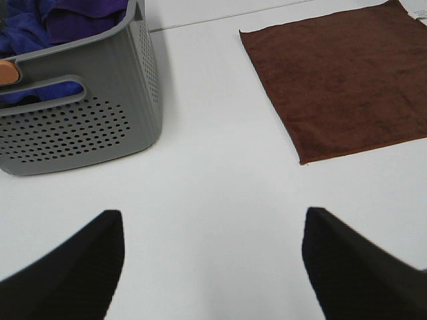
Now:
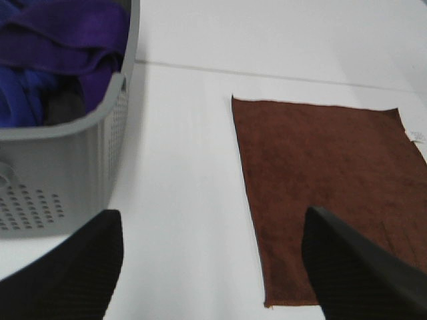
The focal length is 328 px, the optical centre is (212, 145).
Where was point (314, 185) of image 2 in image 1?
[327, 75]
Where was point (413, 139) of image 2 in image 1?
[417, 17]
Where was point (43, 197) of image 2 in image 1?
[111, 108]
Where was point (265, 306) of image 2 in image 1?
[301, 164]
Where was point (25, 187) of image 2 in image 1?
[96, 98]
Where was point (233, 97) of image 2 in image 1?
[240, 32]
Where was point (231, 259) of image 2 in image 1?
[265, 141]
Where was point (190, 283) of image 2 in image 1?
[236, 161]
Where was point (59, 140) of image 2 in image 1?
[107, 46]
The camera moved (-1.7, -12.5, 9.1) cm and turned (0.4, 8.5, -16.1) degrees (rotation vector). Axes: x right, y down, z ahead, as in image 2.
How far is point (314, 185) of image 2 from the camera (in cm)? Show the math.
Match in image 1: (327, 75)
Lens distortion: small
Corrected for the turn = (327, 75) rotated by (-0.4, -8.5, 16.1) degrees = (289, 107)
Parallax in y = 107 - 185 = -78 px
Pixels from centre = 107 - 145 = -38 px
Depth = (focal length * move down - pixels from centre * move ahead) / parallax = (328 * (-12.5) - (-38) * 9.1) / (-78) = (-4100 - (-345.8)) / (-78) = -3754.2 / (-78) = 48.1 cm
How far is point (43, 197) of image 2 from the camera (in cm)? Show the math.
Match in image 1: (111, 108)
Lens distortion: small
Corrected for the turn = (111, 108) rotated by (-0.4, -8.5, 16.1) degrees = (71, 73)
Parallax in y = 73 - 197 = -124 px
Pixels from centre = 73 - 145 = -72 px
Depth = (focal length * move down - pixels from centre * move ahead) / parallax = (328 * (-12.5) - (-72) * 9.1) / (-124) = (-4100 - (-655.2)) / (-124) = -3444.8 / (-124) = 27.8 cm
